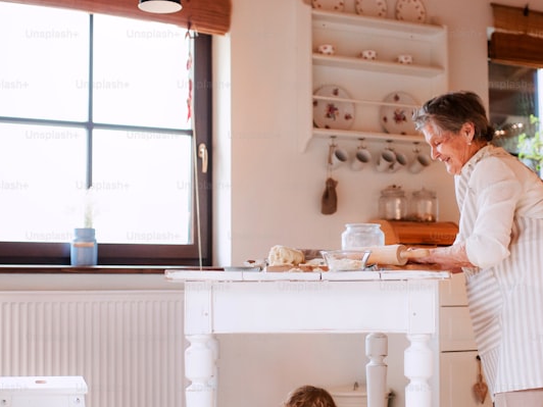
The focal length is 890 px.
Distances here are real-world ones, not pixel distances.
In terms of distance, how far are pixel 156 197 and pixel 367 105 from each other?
1.17m

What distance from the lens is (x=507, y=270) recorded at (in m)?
2.51

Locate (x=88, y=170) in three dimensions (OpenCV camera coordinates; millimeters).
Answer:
(-822, -145, 4041)

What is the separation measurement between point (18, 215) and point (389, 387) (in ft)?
6.07

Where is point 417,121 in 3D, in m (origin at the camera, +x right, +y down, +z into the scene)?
(0.45, -0.25, 2.72)

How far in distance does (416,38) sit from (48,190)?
6.59 feet

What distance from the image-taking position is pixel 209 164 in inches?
168

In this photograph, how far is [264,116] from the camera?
420 cm

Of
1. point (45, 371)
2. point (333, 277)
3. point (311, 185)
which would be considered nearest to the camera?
point (333, 277)

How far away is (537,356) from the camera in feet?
7.95

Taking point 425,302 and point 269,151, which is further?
point 269,151

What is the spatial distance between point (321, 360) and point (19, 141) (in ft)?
5.62

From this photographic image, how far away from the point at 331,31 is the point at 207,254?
127 centimetres

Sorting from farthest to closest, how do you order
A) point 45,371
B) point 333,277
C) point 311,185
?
1. point 311,185
2. point 45,371
3. point 333,277

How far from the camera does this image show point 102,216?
13.3 ft

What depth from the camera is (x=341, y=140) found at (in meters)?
4.39

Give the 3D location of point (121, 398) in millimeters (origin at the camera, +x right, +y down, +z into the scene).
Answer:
(-633, 826, 3744)

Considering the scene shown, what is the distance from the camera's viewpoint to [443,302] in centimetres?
389

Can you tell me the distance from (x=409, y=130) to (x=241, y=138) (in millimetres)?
945

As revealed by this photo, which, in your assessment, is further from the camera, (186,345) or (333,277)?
(186,345)

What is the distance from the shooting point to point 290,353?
13.7 feet

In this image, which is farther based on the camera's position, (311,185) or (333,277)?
(311,185)

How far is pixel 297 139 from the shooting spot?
167 inches
